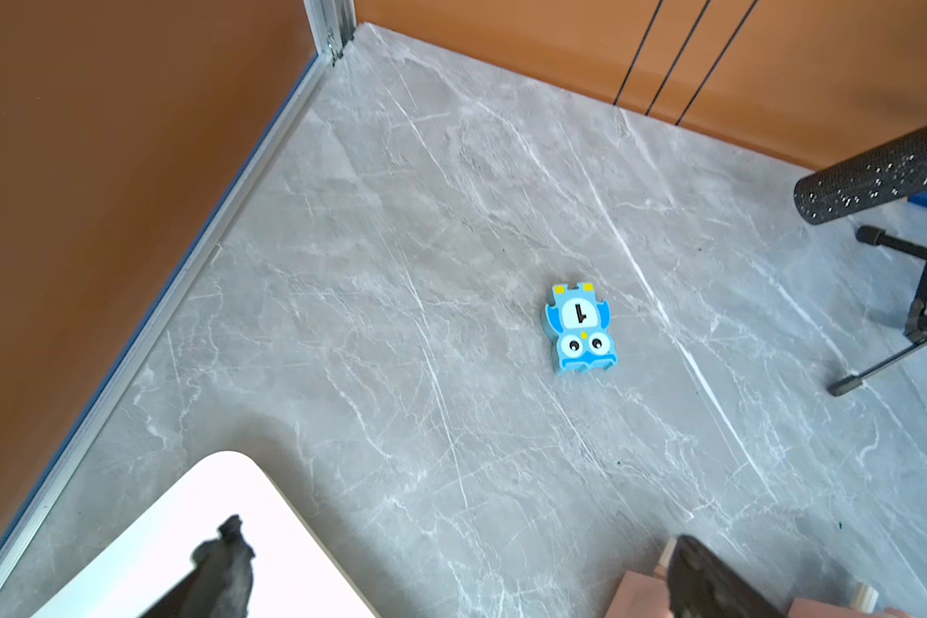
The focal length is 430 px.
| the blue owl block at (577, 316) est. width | 5 cm |
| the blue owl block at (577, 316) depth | 35 cm |
